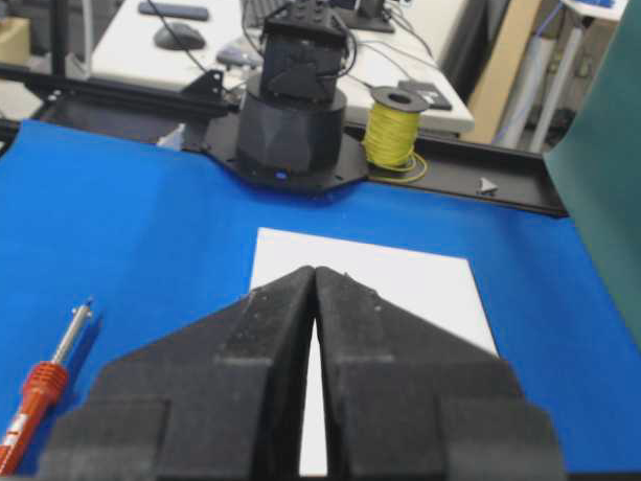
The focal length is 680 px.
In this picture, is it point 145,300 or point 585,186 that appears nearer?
point 145,300

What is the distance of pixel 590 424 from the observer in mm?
423

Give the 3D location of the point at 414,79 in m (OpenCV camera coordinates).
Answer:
(0.154, -0.263, 1.117)

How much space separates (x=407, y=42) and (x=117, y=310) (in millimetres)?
1022

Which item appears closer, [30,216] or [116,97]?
[30,216]

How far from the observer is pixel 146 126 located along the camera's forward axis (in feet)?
2.26

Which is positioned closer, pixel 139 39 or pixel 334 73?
pixel 334 73

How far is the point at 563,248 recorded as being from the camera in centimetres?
59.7

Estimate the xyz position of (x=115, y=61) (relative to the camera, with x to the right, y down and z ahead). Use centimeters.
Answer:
(-28.8, -25.2, 96.1)

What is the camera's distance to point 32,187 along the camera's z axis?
53.8 centimetres

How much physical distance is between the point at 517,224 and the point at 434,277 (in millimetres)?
139

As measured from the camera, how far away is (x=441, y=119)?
1.01 m

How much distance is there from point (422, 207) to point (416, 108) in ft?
0.32

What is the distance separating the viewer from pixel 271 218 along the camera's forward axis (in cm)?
55.6

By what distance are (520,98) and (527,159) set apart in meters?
1.58

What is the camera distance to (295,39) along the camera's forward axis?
52.0 cm

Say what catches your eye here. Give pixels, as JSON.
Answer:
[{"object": "yellow wire spool", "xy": [396, 128]}]

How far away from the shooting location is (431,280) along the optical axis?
1.701 ft
